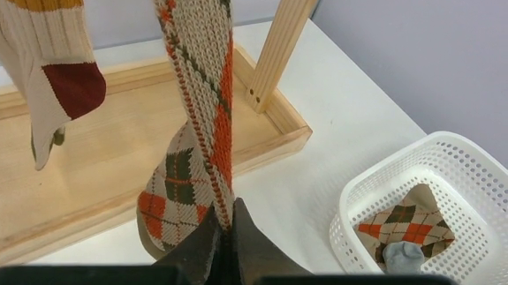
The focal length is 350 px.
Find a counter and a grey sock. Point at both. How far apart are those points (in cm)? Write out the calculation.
Counter: pixel (331, 144), depth ≈ 63.4 cm
Grey sock: pixel (402, 257), depth ≈ 48.7 cm
Offset in the image plane ≈ 17.8 cm
Depth offset = 63.4 - 48.7 = 14.7 cm
Total distance = sqrt(offset in the image plane^2 + depth offset^2) = sqrt(17.8^2 + 14.7^2) = 23.1 cm
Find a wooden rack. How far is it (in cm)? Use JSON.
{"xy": [291, 29], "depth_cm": 48.8}
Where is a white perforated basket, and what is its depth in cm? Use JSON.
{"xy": [473, 188], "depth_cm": 60.8}
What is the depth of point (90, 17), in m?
0.598
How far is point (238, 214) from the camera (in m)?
0.124
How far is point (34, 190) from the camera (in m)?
0.446
